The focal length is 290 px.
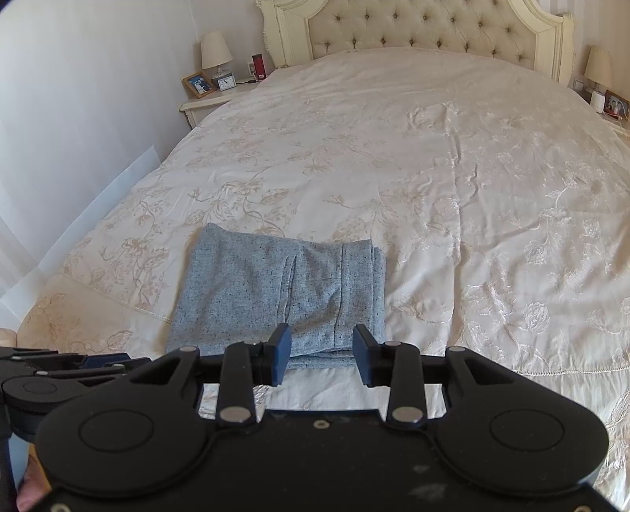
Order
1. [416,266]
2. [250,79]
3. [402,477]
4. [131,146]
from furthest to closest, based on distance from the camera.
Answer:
[250,79], [131,146], [416,266], [402,477]

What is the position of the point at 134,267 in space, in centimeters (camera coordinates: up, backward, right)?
(-1.3, -48.9, -36.7)

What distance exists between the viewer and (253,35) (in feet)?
4.664

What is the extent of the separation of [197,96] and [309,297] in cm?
177.2

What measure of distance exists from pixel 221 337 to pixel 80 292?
0.395 metres

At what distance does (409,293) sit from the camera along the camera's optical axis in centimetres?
39.3

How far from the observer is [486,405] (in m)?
0.054

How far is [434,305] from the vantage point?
37.5cm

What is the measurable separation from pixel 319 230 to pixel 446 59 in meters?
1.241

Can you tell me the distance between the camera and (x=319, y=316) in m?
0.371

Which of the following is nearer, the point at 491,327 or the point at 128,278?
the point at 491,327

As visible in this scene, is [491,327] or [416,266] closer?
[491,327]

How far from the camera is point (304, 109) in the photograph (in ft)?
2.955

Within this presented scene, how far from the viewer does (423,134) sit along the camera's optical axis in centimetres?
70.2

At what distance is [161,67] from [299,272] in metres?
1.719

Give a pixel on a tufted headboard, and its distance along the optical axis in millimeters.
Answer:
[425, 28], 1148 millimeters

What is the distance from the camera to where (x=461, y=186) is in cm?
52.7

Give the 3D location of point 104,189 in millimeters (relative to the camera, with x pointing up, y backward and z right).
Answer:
(358, -1153, -1103)

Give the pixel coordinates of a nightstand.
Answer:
[208,102]
